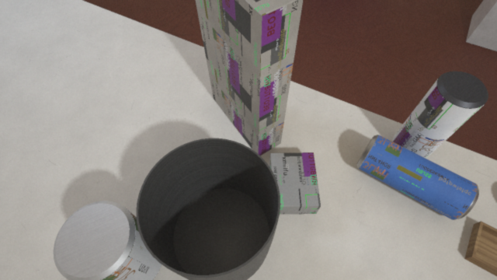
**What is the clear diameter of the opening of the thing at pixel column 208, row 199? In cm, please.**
12.6 centimeters.

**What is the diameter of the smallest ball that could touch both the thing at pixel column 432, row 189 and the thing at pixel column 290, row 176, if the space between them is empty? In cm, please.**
5.9 centimeters.

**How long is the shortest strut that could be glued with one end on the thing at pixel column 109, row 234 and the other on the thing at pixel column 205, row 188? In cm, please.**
0.9 centimeters.

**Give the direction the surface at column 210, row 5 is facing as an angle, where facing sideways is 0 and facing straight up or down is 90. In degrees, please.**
0 degrees.

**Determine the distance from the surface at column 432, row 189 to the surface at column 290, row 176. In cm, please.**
17.1 centimeters.

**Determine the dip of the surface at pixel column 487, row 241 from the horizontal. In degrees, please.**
0 degrees.

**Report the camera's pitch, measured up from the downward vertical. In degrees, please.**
31 degrees.

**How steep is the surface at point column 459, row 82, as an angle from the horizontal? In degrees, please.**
0 degrees.

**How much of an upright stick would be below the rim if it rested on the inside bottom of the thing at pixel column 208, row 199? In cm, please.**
12.5 centimeters.

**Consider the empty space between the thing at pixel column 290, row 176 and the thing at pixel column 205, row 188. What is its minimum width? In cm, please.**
0.6 centimeters.

